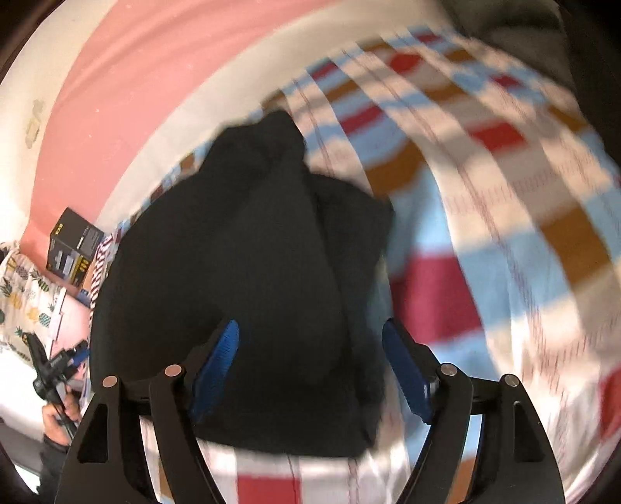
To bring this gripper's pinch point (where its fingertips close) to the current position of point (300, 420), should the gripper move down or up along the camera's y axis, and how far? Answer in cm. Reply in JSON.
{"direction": "down", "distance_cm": 7.5}

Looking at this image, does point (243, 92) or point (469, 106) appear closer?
point (469, 106)

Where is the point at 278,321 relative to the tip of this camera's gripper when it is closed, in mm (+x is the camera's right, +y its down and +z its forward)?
(-23, 7, 41)

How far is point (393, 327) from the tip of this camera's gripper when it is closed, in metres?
0.048

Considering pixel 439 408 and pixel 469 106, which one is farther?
pixel 469 106

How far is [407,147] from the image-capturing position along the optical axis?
0.229 meters

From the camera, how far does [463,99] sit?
236 millimetres

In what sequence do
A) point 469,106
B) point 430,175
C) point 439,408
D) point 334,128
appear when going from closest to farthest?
point 439,408
point 430,175
point 469,106
point 334,128

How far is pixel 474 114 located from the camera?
8.50 inches

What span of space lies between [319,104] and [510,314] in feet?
1.548

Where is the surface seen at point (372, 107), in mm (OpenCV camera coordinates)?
(101, -247, 317)

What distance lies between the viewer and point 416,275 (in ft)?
0.539

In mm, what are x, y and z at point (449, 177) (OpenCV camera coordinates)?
(138, -82, 195)

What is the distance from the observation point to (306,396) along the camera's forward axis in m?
0.150

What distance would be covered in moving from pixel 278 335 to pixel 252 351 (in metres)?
0.024

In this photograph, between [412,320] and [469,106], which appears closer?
[412,320]

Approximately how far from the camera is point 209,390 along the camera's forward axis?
0.073 metres

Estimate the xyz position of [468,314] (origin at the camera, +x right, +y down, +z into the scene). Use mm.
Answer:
(111, 36, 137)

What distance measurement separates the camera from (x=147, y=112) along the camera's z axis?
1.588ft

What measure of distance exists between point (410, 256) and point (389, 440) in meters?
0.136

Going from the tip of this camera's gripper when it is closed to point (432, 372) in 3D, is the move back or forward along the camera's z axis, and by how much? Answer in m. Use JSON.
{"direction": "back", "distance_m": 0.060}

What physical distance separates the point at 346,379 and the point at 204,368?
0.109 meters

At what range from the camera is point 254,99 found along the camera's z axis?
0.530 meters

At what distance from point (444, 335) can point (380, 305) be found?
2.13 inches

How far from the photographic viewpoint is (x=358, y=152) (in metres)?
0.285

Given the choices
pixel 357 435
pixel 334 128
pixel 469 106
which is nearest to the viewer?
pixel 357 435

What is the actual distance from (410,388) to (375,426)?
0.088 m
